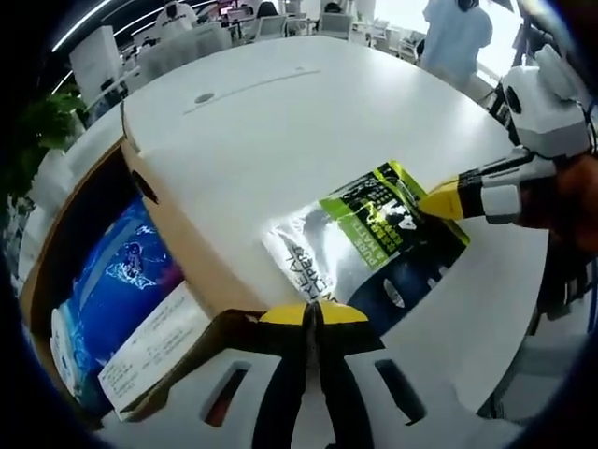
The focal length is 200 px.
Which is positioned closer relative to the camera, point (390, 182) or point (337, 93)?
point (390, 182)

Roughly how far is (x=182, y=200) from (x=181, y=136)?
0.13 metres

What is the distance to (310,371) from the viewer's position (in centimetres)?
10.3

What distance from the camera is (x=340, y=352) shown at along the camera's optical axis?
6.2cm

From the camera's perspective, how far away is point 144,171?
0.20m

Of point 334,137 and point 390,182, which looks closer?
point 390,182

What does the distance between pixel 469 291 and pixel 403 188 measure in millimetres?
120

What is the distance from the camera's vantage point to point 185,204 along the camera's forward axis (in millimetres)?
169

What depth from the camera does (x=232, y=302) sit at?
4.98 inches

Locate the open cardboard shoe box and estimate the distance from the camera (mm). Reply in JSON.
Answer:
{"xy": [173, 234], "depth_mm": 152}

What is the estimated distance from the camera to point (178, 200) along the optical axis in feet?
0.56

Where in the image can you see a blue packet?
(121, 281)

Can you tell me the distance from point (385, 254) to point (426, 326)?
0.227 feet

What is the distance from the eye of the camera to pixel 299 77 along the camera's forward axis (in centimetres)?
32.0

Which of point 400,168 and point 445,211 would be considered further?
point 400,168

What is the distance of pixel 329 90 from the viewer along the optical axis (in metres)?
0.28

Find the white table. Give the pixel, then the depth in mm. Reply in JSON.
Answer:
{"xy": [308, 122], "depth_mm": 231}

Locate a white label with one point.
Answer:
(154, 346)

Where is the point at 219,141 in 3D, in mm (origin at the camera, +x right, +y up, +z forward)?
(-109, 94, 215)

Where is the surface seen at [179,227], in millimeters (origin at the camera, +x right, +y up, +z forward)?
(-118, -9, 156)

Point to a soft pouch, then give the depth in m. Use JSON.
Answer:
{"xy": [374, 238], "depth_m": 0.151}

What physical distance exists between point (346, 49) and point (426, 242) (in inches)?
27.97
